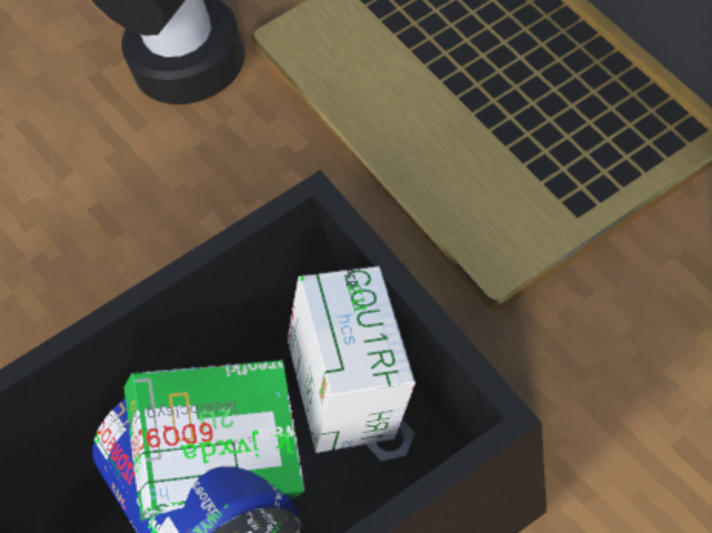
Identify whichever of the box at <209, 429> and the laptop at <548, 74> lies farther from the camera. the laptop
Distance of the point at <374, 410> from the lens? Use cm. about 63.8 cm
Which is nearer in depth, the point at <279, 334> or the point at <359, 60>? the point at <279, 334>
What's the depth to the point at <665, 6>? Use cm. about 81.5 cm
